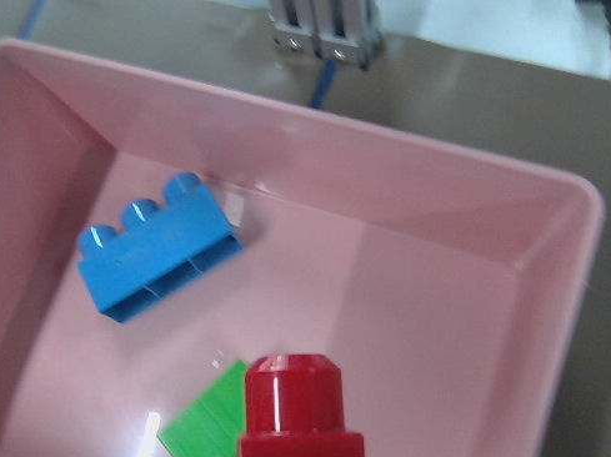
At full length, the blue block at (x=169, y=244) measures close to 9.2cm.
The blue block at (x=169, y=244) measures 6.0cm across.
